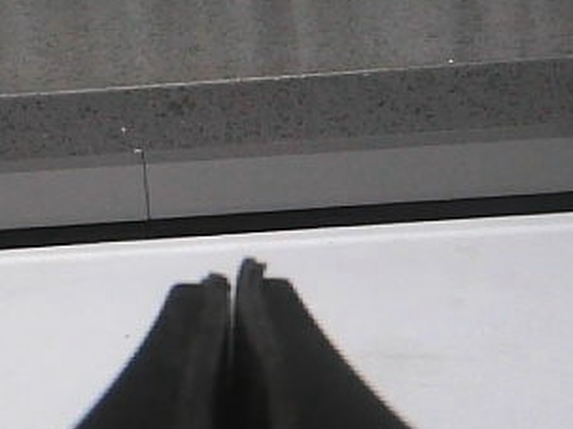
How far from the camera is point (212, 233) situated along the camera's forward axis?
0.557 m

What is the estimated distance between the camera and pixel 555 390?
0.413 metres

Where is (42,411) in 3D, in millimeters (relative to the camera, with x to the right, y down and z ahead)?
(-107, 86, 412)

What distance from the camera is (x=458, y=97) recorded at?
0.509 m

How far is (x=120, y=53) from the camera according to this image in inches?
21.76

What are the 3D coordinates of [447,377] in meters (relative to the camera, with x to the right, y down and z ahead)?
(0.070, 0.071, 0.424)

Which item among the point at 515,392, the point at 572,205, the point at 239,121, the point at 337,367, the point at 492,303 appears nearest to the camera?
the point at 337,367

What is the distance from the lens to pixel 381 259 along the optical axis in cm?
51.4

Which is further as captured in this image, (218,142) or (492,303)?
(218,142)

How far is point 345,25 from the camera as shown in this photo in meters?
0.583

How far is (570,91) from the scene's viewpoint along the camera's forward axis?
51.0 cm

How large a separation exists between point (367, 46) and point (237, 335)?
0.444m

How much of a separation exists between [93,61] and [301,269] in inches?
6.93

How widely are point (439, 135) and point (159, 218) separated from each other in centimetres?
17.0

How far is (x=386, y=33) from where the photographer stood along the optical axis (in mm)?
561

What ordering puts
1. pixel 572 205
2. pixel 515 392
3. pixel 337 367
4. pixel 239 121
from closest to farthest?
1. pixel 337 367
2. pixel 515 392
3. pixel 239 121
4. pixel 572 205

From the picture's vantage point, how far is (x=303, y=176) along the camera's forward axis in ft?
1.768

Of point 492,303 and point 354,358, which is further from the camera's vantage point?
point 492,303

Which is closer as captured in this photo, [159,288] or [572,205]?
[159,288]

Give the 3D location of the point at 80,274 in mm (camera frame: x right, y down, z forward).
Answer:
(-114, 33, 512)

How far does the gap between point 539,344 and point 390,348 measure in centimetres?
6.7

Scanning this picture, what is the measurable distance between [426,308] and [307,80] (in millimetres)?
135

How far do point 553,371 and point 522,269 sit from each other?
0.282 ft
